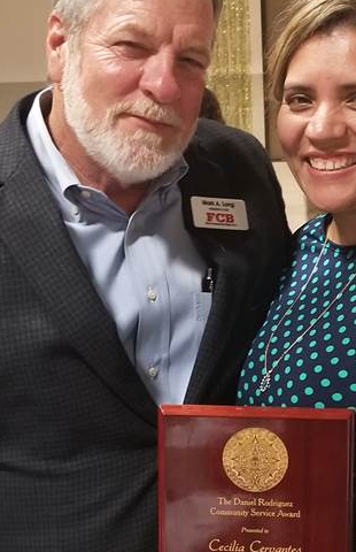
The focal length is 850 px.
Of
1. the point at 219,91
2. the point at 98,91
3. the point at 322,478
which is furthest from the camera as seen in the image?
the point at 219,91

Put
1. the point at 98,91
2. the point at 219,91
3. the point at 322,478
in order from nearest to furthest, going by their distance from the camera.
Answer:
the point at 322,478 < the point at 98,91 < the point at 219,91

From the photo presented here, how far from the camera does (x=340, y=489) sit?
1.14 meters

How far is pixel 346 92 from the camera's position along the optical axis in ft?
4.22

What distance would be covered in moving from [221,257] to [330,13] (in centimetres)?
43

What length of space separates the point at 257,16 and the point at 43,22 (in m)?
1.90

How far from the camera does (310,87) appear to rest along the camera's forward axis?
51.7 inches

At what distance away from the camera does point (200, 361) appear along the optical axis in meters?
1.37

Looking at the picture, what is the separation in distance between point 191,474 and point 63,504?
259mm

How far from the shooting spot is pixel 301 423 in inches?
44.2

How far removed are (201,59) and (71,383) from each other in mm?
557

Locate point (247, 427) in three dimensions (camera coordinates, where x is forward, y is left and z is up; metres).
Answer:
(1.14, -0.09, -0.21)

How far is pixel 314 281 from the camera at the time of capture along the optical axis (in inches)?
55.1

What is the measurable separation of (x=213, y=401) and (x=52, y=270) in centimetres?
36

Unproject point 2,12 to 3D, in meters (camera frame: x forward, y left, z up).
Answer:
(7.76, 1.55, 2.33)

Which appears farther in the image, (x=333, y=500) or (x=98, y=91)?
(x=98, y=91)

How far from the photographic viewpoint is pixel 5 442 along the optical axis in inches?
52.5

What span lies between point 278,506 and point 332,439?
4.9 inches

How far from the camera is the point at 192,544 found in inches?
47.0

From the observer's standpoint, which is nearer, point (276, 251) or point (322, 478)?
point (322, 478)

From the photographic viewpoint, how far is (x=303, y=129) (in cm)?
134

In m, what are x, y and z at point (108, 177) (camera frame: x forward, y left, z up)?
(1.40, 0.11, 0.16)

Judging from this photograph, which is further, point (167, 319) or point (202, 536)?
point (167, 319)
